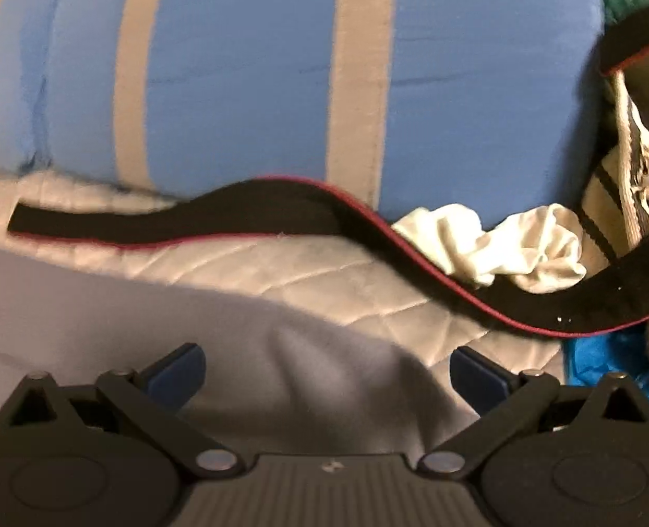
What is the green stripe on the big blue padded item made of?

The stripes on the blue padded item are tan rather than green, and they look like fabric.

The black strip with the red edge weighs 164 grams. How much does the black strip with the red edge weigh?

164 grams

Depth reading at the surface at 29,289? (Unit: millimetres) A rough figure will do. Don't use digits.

two hundred sixty-nine millimetres

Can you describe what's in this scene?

A black strip with red edging winds across a cream quilted surface, next to a crumpled cream cloth. A large blue padded item with tan stripes fills the back, and a smooth grey fabric lies in front. The two dark jaws of a gripper reach in from the bottom.

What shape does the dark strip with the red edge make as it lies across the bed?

A long, wavy S-like curve

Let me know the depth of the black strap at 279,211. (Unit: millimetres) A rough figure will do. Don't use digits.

two hundred seventy-two millimetres

